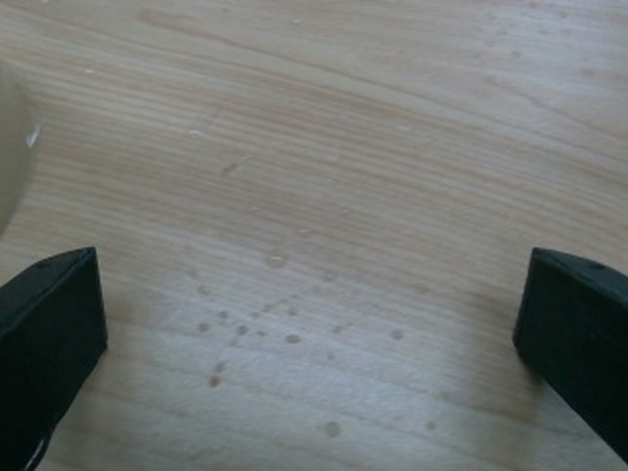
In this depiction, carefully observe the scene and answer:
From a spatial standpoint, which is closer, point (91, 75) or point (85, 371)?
point (85, 371)

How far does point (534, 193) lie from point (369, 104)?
0.171 ft

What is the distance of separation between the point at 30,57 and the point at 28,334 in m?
0.113

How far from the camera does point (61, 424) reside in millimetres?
84

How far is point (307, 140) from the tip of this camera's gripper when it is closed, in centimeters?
3.5

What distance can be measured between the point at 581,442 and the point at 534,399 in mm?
11

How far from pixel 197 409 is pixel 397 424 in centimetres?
4.2

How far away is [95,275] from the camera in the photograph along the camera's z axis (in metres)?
0.078

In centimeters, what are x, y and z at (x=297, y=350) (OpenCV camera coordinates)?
(-0.4, 2.6, 9.6)

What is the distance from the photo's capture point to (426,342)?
100mm

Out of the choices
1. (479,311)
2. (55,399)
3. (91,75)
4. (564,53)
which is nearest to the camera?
(55,399)

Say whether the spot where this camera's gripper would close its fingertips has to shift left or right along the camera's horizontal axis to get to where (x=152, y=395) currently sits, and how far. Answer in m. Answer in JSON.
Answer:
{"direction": "left", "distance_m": 0.032}

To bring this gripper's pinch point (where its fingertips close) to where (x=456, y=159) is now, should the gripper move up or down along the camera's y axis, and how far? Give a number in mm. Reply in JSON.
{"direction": "up", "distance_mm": 28}

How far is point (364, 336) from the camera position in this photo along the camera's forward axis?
0.099 metres

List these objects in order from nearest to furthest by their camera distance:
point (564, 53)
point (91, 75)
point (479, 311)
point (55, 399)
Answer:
point (55, 399)
point (479, 311)
point (91, 75)
point (564, 53)

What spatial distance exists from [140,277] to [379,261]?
0.193ft

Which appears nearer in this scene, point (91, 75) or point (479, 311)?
point (479, 311)

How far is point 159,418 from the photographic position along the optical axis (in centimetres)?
8.7

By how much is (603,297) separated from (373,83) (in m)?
0.090

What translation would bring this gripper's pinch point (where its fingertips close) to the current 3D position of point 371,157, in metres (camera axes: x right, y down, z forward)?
(0.019, -0.028, 0.009)

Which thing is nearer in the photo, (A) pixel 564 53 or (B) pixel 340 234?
(B) pixel 340 234

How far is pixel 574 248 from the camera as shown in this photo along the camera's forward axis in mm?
115

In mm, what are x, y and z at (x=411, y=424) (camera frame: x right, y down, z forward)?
(20, 40, 92)

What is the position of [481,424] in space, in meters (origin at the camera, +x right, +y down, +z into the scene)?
(0.035, 0.040, 0.093)

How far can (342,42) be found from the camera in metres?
0.143

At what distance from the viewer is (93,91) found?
0.125m

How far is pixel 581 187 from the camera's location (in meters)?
0.124
